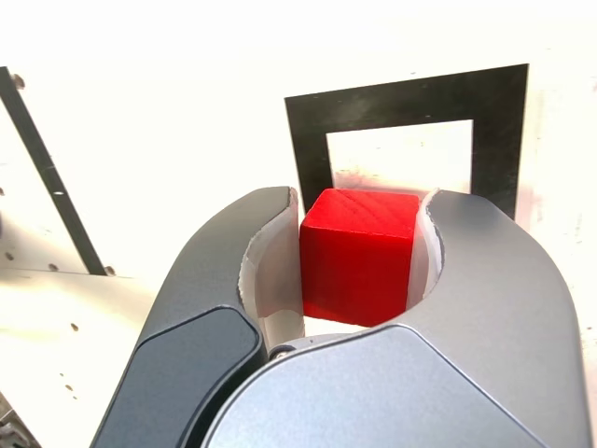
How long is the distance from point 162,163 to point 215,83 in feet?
0.197

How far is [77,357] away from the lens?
1.171ft

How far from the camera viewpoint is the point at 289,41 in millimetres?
155

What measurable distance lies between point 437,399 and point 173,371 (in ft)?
0.144

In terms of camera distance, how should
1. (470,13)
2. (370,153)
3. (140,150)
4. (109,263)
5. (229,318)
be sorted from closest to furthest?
(229,318)
(470,13)
(370,153)
(140,150)
(109,263)

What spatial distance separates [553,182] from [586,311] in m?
0.067

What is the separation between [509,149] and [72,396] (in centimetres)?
48.1

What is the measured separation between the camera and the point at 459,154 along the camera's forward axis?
0.153 meters

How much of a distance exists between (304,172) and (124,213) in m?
0.132

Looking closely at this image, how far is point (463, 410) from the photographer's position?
0.051m

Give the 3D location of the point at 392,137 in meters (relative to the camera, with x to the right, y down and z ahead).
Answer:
(0.042, -0.038, 0.159)

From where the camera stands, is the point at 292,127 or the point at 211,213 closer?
the point at 292,127

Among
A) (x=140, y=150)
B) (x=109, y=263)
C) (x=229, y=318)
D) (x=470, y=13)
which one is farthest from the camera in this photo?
(x=109, y=263)

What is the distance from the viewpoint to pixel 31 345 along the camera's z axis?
0.380 meters

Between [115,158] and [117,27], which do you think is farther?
[115,158]

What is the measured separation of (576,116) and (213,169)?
0.163 meters

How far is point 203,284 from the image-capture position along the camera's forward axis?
0.266ft

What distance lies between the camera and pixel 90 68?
0.195 metres

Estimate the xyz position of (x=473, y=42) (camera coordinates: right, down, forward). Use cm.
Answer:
(6.6, -6.7, 13.4)

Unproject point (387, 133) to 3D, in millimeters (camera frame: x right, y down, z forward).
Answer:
(40, -40, 159)

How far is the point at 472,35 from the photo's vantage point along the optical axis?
0.133m

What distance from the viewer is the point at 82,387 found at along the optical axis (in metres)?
0.386
